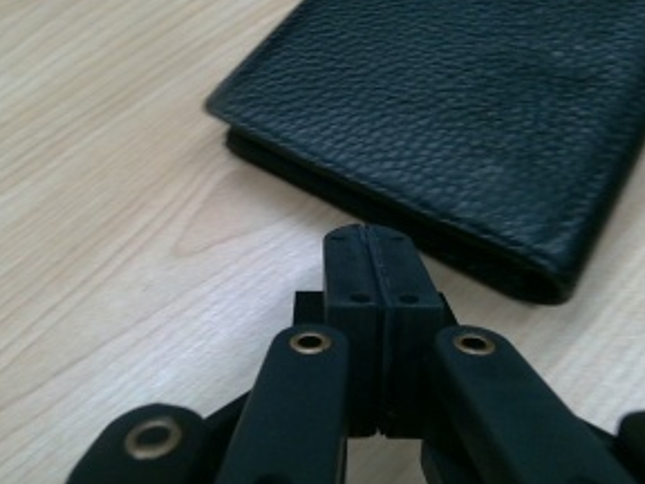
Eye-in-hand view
### Tell me how much more distant pixel 92,153 is than pixel 402,193. In millimetres, please.
~37 millimetres.

### Tell me how much more distant the black grained-leather wallet at pixel 500,92 is than pixel 178,435. In millimetres, please.
~63 millimetres.

### How far off is pixel 50,265 from the black grained-leather wallet at pixel 500,92, in millimetres?
~122 millimetres.

### distance camera pixel 417,57
In millimetres, please.
~128 millimetres.

### What distance separates pixel 50,265 from the camera, in millimetres?
~125 millimetres.

